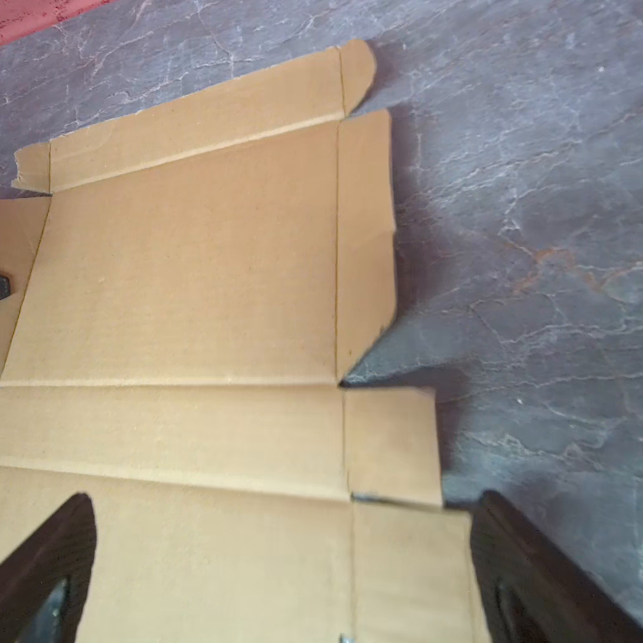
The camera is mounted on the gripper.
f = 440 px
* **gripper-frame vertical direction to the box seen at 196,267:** down
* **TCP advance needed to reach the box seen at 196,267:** 7.9 inches
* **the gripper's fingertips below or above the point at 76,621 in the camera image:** above
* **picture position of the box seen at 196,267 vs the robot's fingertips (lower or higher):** higher
